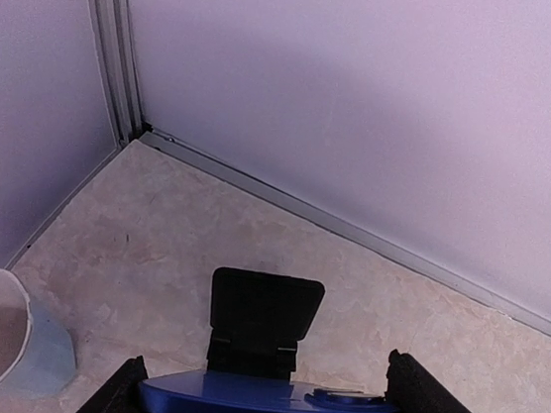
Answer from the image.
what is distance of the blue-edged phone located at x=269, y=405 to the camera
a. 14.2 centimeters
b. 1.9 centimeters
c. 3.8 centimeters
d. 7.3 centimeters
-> d
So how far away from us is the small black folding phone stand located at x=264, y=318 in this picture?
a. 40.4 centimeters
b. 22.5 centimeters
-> b
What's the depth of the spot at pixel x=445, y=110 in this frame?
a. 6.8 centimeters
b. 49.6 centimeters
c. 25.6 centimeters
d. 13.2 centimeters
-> c
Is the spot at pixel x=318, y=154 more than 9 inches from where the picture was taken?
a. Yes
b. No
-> a
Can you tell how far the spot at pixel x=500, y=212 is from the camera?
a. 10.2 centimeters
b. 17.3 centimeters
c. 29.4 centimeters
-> c
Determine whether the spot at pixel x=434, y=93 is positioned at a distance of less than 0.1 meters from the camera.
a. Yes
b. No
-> b
